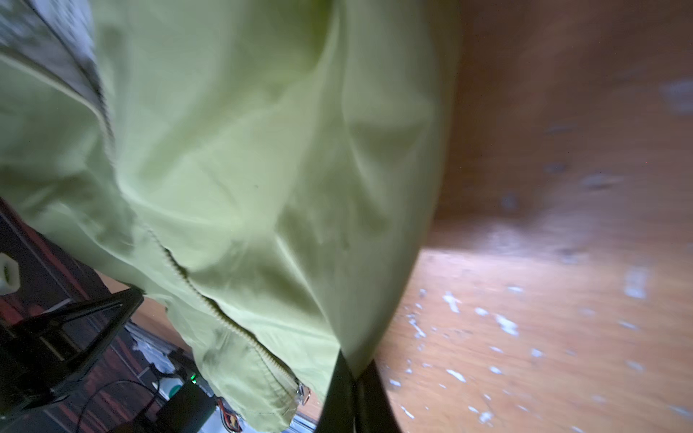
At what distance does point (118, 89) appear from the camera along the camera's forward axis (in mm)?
111

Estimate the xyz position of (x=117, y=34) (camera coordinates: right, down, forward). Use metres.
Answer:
(-0.100, -0.072, 0.103)

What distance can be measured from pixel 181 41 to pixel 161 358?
0.62m

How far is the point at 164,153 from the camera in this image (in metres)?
0.12

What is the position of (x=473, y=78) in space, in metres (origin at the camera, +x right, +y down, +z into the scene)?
(0.038, -0.040, 0.076)

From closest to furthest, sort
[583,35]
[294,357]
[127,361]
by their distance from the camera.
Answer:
[583,35], [294,357], [127,361]

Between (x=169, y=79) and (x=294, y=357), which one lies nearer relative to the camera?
(x=169, y=79)

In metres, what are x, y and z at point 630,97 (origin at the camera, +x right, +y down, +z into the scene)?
(0.073, -0.029, 0.064)

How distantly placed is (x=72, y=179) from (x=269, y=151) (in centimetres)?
22.2

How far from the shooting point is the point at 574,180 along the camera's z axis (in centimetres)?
7.7

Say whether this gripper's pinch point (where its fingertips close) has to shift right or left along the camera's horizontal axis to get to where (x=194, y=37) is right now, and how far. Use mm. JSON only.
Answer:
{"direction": "left", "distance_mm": 54}

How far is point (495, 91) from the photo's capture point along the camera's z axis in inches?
2.97

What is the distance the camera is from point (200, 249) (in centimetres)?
15.4

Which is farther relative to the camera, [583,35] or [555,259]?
[555,259]

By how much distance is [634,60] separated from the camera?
0.199 ft

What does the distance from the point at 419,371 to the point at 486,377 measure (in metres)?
0.04

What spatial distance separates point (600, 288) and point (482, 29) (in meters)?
0.09

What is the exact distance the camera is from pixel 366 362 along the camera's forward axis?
8.0 centimetres

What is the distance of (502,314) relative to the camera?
0.11 metres

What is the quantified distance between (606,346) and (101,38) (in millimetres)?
244

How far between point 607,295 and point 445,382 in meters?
0.10

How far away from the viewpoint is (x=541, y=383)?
0.12 m

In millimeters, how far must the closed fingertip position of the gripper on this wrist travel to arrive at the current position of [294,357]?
117

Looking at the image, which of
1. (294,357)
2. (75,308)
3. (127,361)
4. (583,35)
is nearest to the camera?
(583,35)

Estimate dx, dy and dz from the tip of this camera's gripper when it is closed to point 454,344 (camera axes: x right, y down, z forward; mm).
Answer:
(55, 15, 35)

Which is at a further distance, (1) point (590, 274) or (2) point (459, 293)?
(2) point (459, 293)

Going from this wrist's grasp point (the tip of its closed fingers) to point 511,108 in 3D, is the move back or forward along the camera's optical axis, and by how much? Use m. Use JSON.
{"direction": "back", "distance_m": 0.019}
